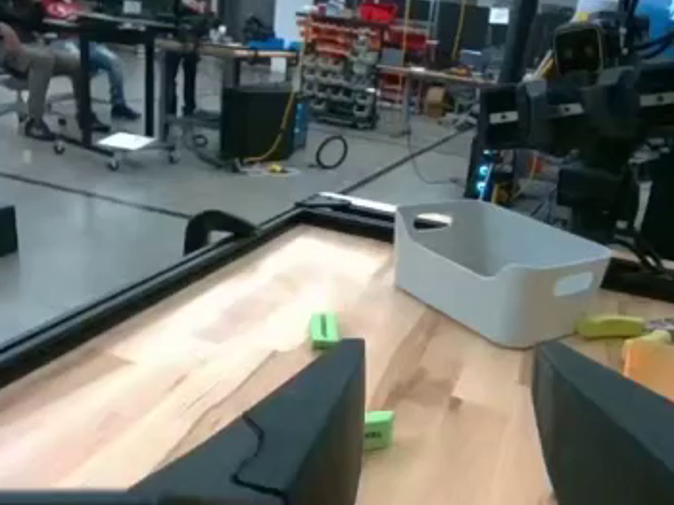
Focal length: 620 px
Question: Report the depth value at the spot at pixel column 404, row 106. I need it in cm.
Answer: ~374.9 centimetres

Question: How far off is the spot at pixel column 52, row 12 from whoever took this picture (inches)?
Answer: ~130.6 inches

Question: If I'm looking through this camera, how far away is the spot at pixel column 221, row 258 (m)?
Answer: ~0.494 metres

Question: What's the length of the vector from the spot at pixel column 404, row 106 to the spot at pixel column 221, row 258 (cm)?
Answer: ~341.1 centimetres

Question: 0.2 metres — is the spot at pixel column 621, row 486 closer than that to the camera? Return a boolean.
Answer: true

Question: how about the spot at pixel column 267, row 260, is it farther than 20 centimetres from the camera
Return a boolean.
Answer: true

